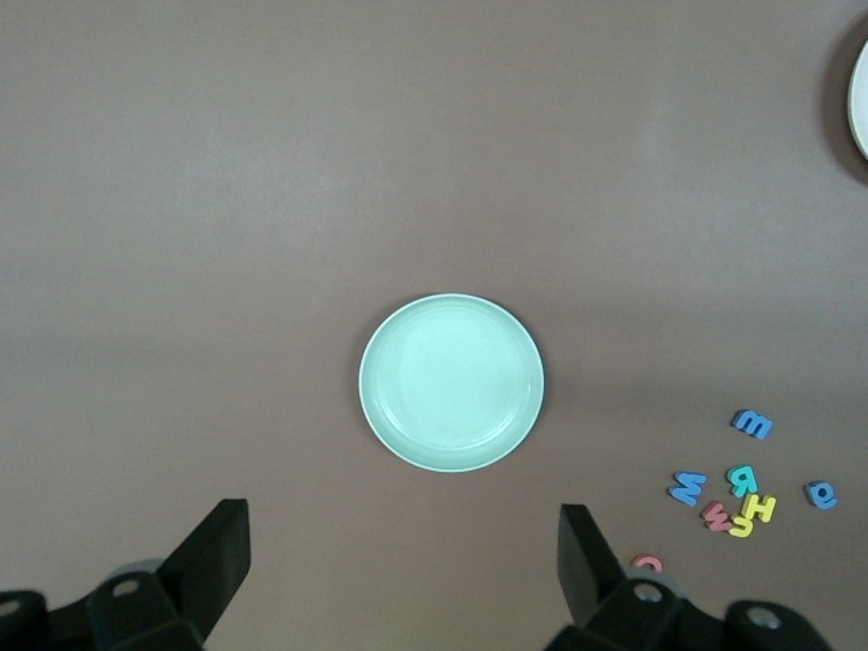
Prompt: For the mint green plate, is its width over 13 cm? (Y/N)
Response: Y

